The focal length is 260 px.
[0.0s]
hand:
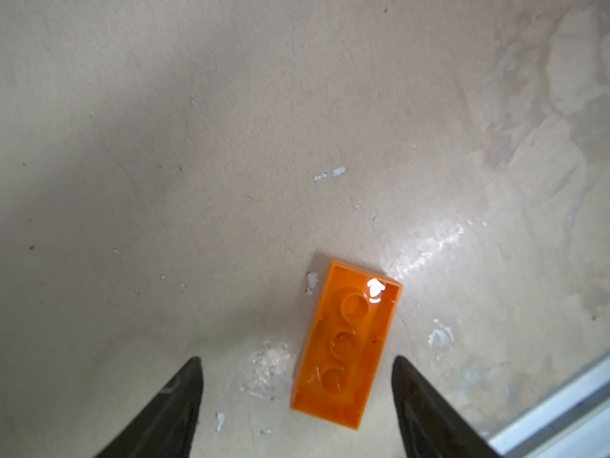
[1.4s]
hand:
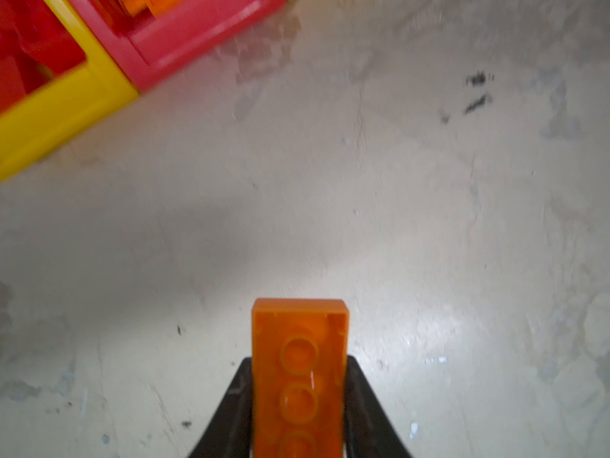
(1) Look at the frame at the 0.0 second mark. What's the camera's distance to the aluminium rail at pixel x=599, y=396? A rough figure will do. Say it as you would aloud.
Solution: Thirteen centimetres
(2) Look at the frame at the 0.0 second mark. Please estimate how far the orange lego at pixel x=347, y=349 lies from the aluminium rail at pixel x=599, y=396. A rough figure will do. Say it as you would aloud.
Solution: Thirteen centimetres
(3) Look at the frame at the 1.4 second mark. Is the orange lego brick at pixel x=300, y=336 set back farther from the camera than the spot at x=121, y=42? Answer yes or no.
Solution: No
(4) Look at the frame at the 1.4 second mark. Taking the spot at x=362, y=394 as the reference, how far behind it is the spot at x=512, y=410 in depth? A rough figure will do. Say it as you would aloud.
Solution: Twelve centimetres
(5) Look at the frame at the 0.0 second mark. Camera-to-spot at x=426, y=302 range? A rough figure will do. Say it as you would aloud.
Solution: Twelve centimetres
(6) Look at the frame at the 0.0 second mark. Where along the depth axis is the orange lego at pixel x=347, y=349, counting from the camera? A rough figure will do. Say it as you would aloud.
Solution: Eleven centimetres
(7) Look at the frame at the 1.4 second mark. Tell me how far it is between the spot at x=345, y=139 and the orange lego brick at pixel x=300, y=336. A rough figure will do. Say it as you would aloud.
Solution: Sixteen centimetres
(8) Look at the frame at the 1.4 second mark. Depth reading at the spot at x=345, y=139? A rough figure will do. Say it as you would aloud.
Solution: Twenty centimetres
